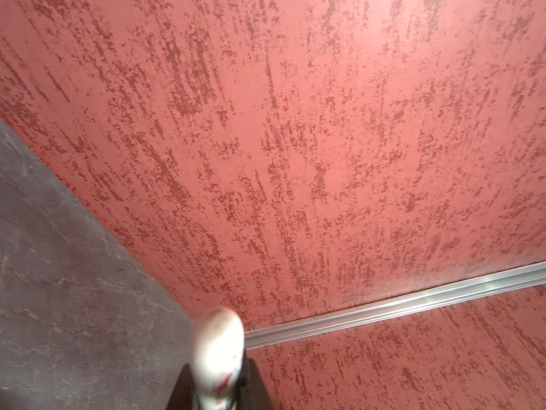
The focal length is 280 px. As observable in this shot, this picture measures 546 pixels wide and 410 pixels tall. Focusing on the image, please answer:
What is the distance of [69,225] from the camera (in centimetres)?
30.3

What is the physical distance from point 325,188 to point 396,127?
11.1 centimetres

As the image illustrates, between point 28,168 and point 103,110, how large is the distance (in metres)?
0.100

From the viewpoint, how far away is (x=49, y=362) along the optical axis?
231mm

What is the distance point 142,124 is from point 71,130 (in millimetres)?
81

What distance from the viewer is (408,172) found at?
0.454m

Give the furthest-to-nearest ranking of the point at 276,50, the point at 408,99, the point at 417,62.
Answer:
the point at 408,99 → the point at 417,62 → the point at 276,50

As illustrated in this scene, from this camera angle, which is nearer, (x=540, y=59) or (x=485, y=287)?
(x=540, y=59)

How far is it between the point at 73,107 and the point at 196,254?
29.1 cm

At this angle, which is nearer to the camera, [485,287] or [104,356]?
[104,356]

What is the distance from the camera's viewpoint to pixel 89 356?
28.4cm

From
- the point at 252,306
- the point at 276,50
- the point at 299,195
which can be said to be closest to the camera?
the point at 276,50

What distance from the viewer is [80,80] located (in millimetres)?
257

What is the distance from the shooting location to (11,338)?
199 mm

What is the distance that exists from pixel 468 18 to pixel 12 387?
0.511m

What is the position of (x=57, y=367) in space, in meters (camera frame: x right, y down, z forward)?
(-0.209, 0.149, 0.237)

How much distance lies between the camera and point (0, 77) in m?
0.235

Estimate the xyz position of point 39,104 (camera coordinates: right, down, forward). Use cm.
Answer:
(-24.5, -9.9, 26.1)

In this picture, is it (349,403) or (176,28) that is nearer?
(176,28)

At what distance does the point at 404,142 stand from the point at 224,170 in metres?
0.235

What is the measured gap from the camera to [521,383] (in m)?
0.668

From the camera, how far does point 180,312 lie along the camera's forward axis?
0.578 m

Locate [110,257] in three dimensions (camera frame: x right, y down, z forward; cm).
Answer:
(-23.6, 7.1, 37.5)
